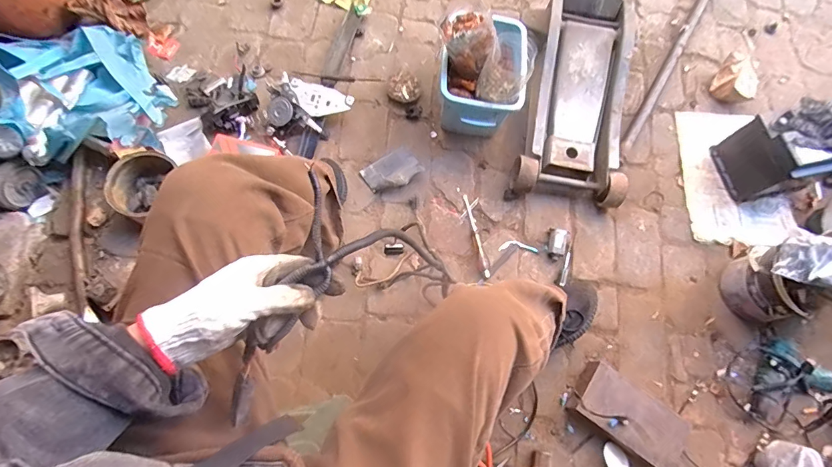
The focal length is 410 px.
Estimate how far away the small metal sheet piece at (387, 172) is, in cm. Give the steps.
Edges: (368, 187), (415, 156)
Real size ≈ 13.5 cm
Apparent size = √((415 − 368)² + (187 − 156)²) = 56 px
Distance = focal length × real size / apparent size = 410 × 13.5 / 56 = 98.8 cm
